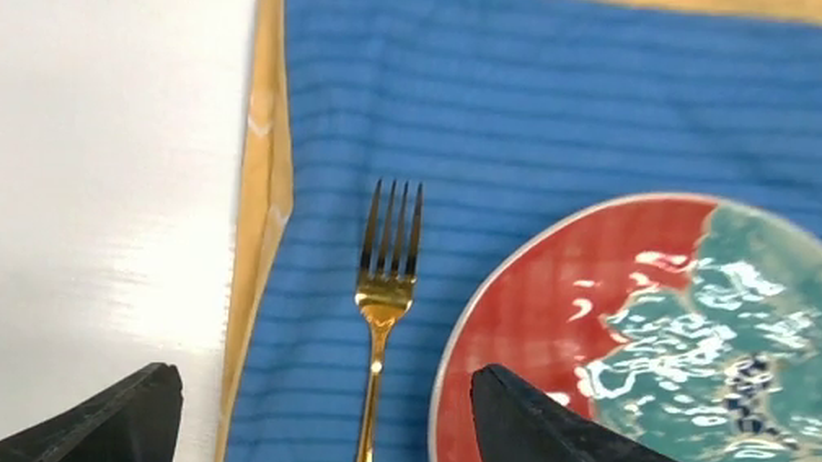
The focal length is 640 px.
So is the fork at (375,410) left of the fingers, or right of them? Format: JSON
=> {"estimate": "right"}
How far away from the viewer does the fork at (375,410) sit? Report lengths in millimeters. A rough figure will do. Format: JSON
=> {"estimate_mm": 293}
